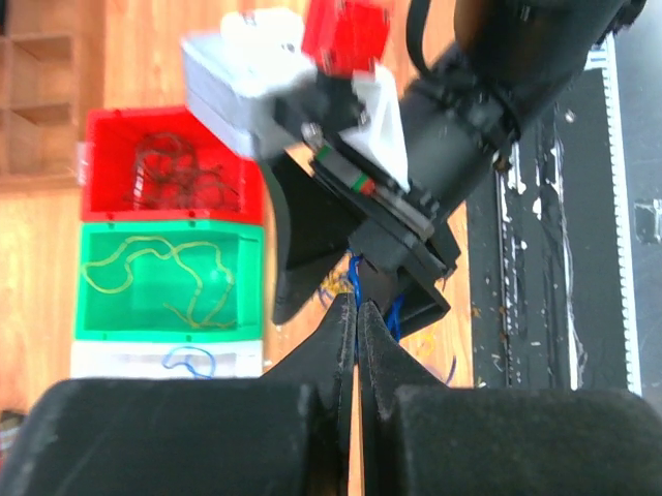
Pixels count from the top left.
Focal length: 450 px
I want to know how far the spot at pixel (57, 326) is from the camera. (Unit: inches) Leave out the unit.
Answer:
21.8
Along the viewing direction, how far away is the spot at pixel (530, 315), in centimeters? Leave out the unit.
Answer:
45.9
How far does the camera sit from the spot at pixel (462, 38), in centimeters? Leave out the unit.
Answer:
17.3
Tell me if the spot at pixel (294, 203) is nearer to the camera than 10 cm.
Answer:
nope
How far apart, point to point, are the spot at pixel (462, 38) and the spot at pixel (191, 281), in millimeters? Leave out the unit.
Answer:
430
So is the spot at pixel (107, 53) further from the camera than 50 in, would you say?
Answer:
nope
